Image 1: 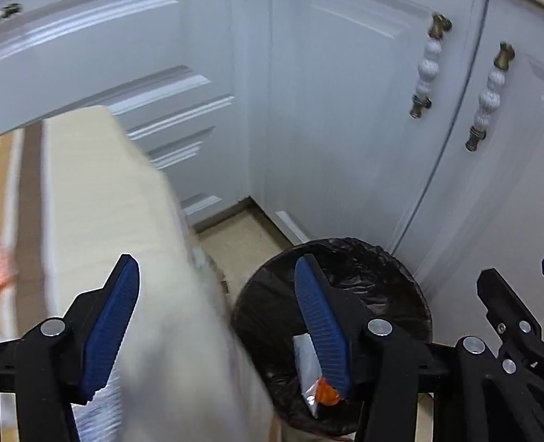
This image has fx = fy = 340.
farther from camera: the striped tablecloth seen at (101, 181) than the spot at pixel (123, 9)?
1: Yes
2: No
2
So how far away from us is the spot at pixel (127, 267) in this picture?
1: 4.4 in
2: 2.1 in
1
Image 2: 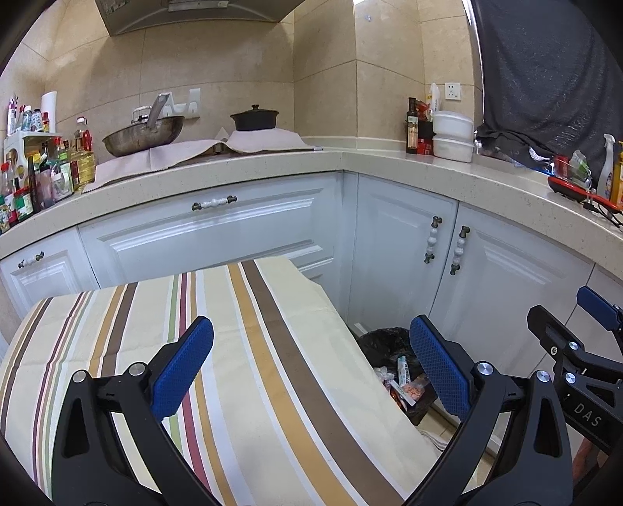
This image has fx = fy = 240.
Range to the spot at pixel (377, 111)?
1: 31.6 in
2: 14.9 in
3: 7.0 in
1
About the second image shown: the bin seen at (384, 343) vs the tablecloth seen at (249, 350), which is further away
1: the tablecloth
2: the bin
2
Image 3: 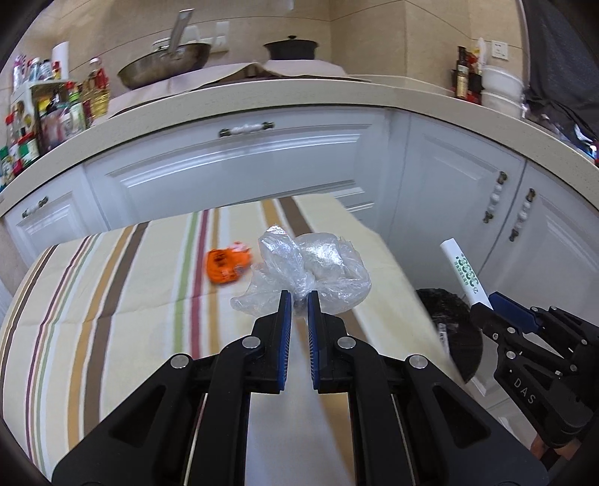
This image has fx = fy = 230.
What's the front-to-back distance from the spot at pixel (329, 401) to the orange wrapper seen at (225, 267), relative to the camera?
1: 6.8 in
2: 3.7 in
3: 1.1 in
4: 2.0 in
2
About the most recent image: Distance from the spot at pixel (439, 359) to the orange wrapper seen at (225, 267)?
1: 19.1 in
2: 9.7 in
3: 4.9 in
2
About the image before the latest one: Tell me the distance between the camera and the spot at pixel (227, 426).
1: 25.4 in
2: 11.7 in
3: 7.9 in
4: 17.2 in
3
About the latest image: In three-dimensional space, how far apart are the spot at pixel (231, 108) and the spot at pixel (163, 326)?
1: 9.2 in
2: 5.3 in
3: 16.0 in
3
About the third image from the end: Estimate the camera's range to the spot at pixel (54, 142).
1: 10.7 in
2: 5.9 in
1
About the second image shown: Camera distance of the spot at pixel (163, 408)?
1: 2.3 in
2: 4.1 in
1
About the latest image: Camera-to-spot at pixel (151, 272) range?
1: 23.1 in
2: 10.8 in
2
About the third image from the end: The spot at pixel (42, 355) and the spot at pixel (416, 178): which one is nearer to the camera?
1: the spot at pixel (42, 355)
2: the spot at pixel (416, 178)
1
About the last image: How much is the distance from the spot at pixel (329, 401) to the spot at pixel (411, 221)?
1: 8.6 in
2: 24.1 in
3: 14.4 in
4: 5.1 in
2
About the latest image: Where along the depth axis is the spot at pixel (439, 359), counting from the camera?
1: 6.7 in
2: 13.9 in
1
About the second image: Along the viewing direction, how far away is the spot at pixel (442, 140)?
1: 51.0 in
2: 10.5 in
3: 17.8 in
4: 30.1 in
4
